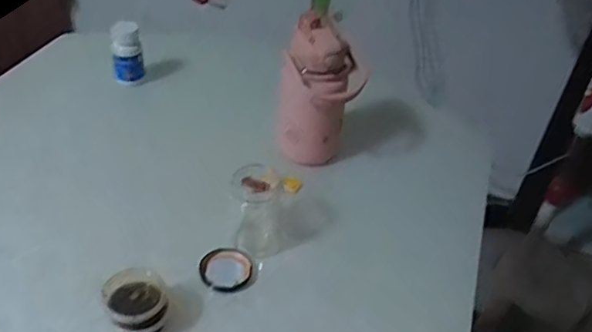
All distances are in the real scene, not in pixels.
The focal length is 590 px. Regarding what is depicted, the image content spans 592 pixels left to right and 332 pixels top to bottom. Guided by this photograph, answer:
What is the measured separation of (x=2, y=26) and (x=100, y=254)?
4.792 feet

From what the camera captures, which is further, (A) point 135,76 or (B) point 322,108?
(A) point 135,76

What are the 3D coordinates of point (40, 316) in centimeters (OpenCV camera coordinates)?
(-29.3, 17.3, 66.8)

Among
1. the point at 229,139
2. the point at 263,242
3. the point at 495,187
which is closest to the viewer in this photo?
the point at 263,242

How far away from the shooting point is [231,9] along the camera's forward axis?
1859 mm

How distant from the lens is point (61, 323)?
665 mm

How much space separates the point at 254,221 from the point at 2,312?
12.44 inches

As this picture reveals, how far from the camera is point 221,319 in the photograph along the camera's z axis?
0.686 metres

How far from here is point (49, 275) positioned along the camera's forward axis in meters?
0.719

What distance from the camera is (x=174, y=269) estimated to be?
2.368 feet

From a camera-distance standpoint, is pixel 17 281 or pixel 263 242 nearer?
pixel 17 281

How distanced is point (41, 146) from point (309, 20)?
45.4 centimetres

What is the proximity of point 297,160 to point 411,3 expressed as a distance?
918mm

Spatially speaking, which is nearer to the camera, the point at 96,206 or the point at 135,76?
the point at 96,206

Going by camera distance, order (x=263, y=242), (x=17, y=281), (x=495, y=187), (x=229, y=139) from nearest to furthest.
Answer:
(x=17, y=281), (x=263, y=242), (x=229, y=139), (x=495, y=187)

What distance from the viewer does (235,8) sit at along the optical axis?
6.069 ft

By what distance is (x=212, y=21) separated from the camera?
1901 millimetres

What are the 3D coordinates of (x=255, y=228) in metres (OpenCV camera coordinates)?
(-0.054, 0.083, 0.781)

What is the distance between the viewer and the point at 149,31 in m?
1.983

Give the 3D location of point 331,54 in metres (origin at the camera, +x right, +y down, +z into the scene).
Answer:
(0.049, -0.156, 0.821)

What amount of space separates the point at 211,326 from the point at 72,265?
0.201 meters

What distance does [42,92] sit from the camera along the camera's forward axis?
0.991 metres

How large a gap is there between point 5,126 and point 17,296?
32.5 centimetres
